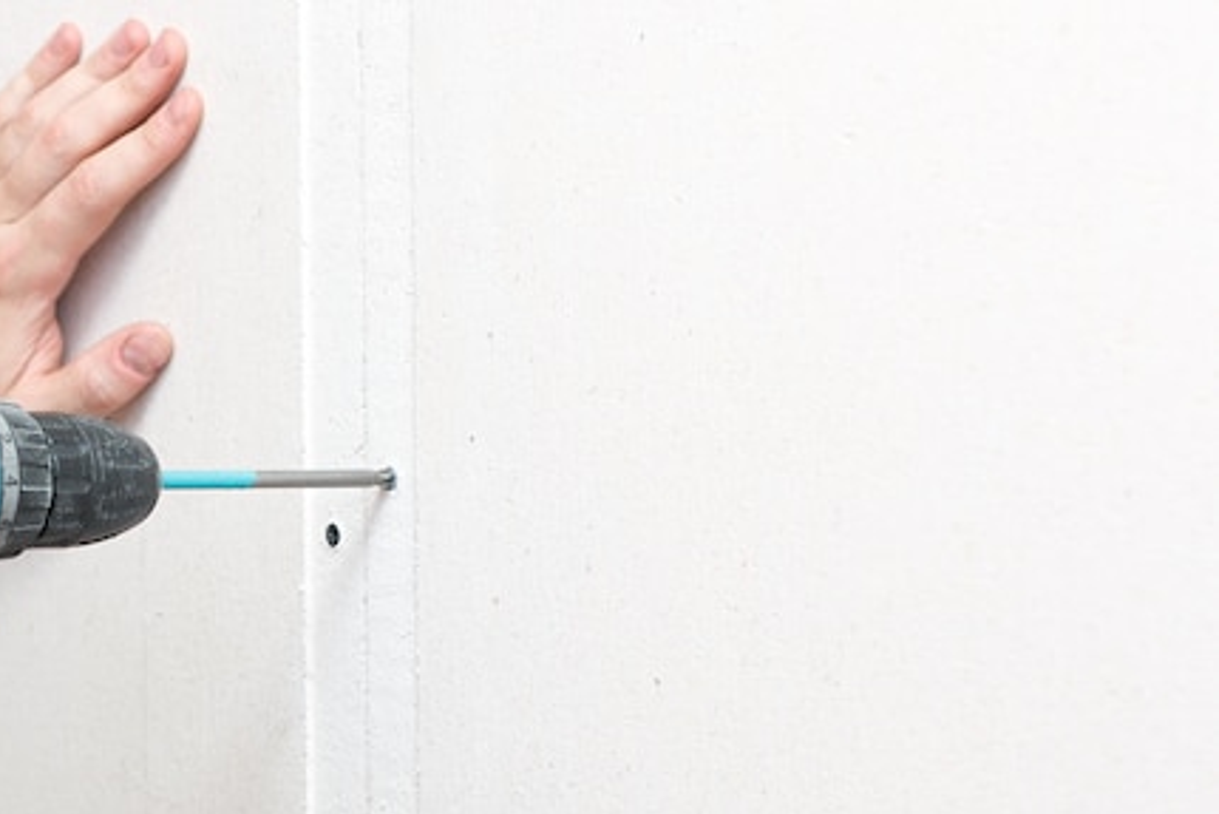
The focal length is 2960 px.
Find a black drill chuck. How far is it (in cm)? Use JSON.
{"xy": [75, 480], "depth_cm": 101.7}
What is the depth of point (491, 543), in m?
1.050
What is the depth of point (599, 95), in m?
1.000
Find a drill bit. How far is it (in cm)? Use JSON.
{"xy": [279, 477], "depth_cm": 106.6}
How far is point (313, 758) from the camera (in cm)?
111.2
